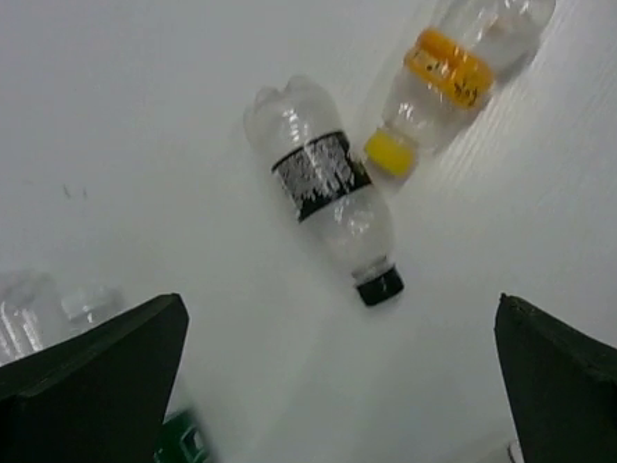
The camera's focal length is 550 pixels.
the depth at point (305, 184)? (Unit: centimetres) Leave out the unit.
Answer: 34.3
How far does point (463, 352) lie from the point of view of this shot? (Unit: centimetres) Leave out the unit.
Answer: 36.8
What is the distance between the camera and point (495, 391)? (Unit: centimetres) Leave out the unit.
Answer: 36.3
what depth is point (298, 262) at
(Unit: centimetres) Leave out the unit.
Answer: 40.0
Could you figure out which of point (121, 235) and point (500, 35) is farther away?
Answer: point (121, 235)
